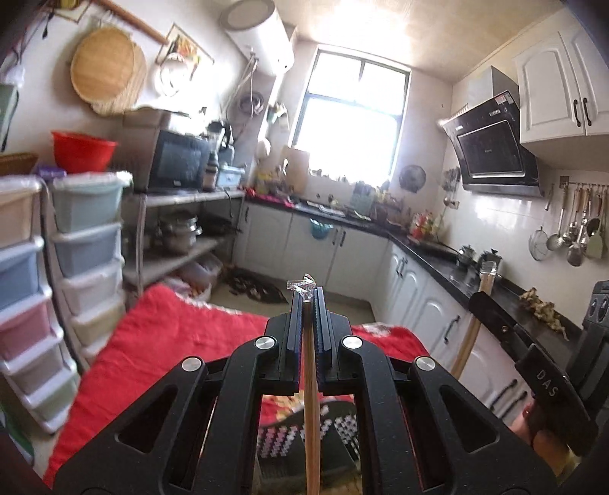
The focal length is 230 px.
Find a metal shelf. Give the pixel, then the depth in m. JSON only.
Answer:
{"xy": [166, 264], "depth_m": 1.037}

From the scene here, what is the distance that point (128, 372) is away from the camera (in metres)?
0.284

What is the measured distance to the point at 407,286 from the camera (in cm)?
129.7

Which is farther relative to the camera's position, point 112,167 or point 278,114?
point 278,114

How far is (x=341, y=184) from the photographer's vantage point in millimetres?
2338

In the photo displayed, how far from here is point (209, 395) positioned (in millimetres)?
59

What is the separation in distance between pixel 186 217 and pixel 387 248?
150.7 cm

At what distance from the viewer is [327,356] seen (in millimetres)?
74

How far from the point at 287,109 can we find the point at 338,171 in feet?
2.885

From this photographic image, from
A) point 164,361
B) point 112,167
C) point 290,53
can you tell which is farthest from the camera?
point 290,53

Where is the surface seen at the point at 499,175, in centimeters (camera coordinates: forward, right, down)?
(107.0, 125.6, -43.3)

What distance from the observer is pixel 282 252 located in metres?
1.973

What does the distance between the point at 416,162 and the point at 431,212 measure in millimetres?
550

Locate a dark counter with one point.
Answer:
(449, 266)

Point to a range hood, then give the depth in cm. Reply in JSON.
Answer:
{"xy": [495, 144], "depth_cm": 99.4}

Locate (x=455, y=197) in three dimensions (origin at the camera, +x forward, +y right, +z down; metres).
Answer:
(1.805, 1.384, -0.413)

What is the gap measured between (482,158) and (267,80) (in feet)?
6.482

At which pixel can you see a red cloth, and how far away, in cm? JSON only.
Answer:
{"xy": [171, 335], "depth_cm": 42.8}

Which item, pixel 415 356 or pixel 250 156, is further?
pixel 250 156

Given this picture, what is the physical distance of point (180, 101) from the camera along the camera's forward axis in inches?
45.31

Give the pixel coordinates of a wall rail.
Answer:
(581, 184)

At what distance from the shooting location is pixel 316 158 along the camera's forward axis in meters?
2.384

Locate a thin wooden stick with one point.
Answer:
(310, 380)
